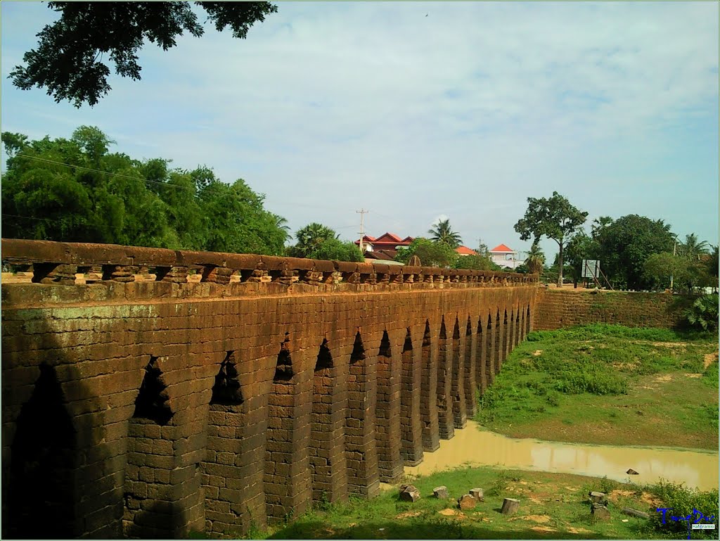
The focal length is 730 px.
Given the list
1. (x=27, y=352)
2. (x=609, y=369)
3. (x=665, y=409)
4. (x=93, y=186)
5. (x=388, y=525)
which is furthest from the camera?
(x=93, y=186)

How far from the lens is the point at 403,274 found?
14523mm

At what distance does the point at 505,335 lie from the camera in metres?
26.6

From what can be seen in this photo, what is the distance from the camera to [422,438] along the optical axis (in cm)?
1602

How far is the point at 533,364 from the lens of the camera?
80.9ft

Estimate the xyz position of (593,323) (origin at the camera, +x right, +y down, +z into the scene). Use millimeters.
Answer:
(11071, 2538, 34531)

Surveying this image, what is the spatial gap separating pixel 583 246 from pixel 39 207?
45.5 meters

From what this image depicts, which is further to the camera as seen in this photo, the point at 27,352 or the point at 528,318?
the point at 528,318

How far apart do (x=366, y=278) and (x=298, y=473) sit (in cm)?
396

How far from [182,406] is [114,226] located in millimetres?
20244

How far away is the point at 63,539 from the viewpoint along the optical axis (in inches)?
241

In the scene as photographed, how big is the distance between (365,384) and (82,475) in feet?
21.4

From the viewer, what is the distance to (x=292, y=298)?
961 cm

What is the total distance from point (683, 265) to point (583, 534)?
121ft

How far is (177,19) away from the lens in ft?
30.5

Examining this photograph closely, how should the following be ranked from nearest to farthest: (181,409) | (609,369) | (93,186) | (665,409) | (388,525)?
1. (181,409)
2. (388,525)
3. (665,409)
4. (609,369)
5. (93,186)

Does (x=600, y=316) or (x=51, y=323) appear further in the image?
(x=600, y=316)

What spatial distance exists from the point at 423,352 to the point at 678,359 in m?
13.1

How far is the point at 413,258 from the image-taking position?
20406 mm

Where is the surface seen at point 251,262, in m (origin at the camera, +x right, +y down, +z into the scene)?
(-1.31, -0.09, 8.74)

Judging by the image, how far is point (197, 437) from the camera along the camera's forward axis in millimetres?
7742

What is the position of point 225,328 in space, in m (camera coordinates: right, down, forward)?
(-1.50, 0.64, 8.09)
